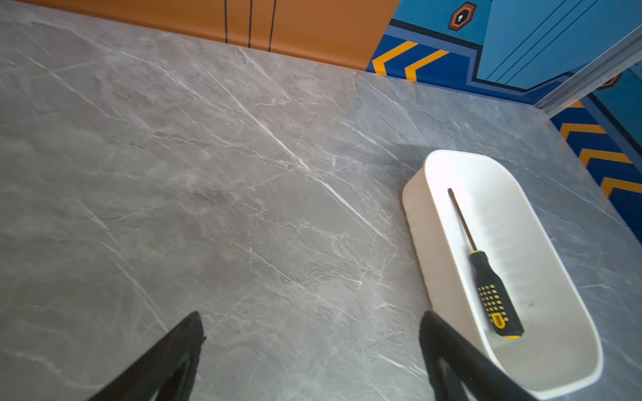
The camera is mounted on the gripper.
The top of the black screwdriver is 3 cm above the tabletop.
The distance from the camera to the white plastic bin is 25 cm.
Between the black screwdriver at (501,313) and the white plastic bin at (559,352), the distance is 6 cm.
